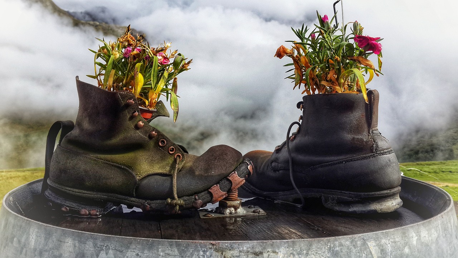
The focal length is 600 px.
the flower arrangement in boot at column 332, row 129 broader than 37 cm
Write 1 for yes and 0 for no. 0
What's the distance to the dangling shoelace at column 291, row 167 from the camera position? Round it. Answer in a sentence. The distance from the camera to the dangling shoelace at column 291, row 167 is 93 cm.
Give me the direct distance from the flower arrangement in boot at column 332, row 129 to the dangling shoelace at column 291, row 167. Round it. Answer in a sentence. The 3D distance between the flower arrangement in boot at column 332, row 129 and the dangling shoelace at column 291, row 167 comes to 9 cm.
